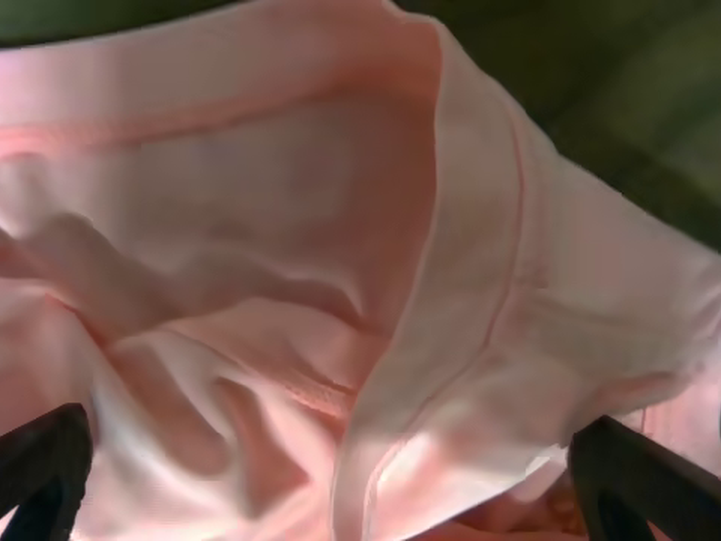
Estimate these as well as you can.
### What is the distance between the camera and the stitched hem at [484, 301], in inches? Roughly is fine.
4

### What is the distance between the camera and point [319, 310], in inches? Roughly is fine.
4

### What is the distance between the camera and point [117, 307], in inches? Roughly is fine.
4

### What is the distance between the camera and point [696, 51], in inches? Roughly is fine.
4

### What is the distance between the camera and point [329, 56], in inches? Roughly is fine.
4

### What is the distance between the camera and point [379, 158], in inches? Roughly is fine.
4

